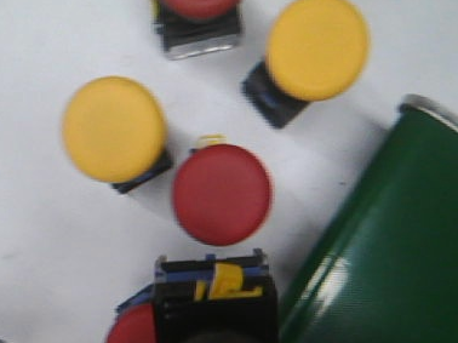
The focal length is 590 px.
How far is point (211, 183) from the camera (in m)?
0.221
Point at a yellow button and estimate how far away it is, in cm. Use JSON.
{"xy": [114, 131], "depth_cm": 21.8}
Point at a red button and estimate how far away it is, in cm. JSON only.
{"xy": [222, 188], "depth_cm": 22.1}
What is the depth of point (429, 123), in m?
0.229
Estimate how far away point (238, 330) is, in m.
0.146
